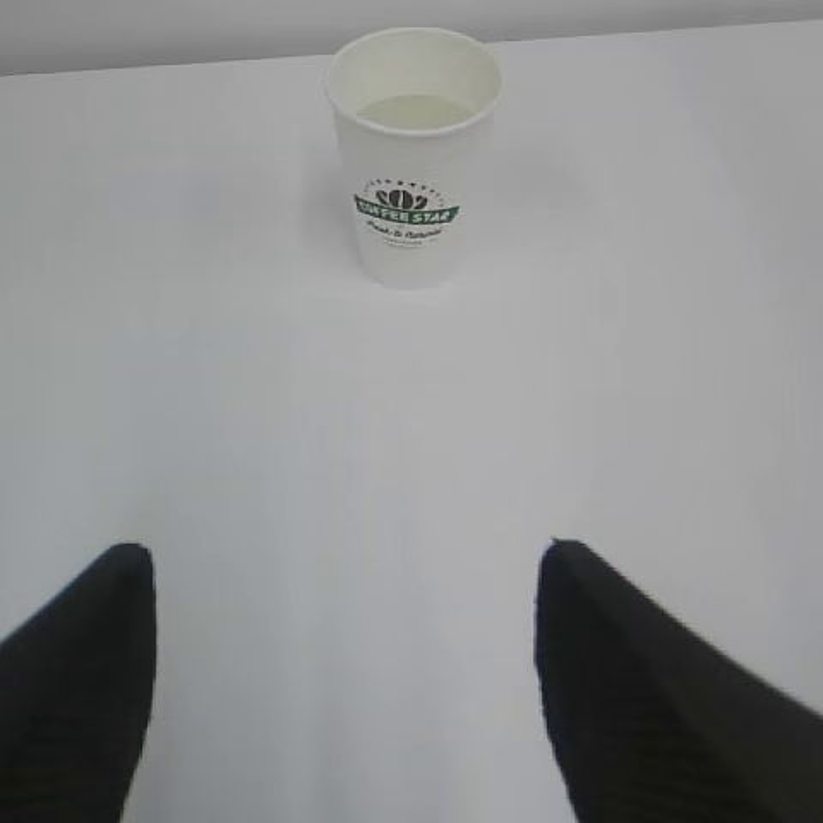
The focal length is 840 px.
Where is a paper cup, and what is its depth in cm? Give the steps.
Position in the image: (415, 93)
Edges: (343, 171), (480, 143)
Span in pixels = sqrt((480 - 343)^2 + (171 - 143)^2) = 140 px
True span: about 7.1 cm
Depth = focal length * true span / span in pixels = 840 * 7.1 / 140 = 42.6 cm
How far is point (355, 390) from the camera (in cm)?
43.2
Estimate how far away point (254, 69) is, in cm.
61.9
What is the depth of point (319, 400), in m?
0.43
